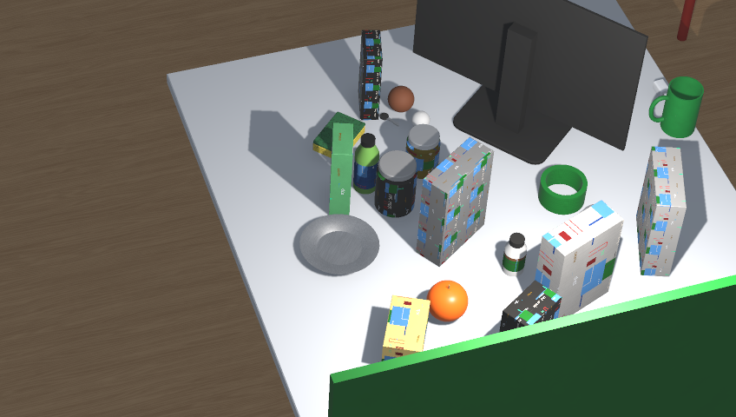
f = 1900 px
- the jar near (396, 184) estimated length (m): 0.14
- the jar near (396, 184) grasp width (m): 0.08
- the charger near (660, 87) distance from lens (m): 4.12
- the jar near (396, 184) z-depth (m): 3.78
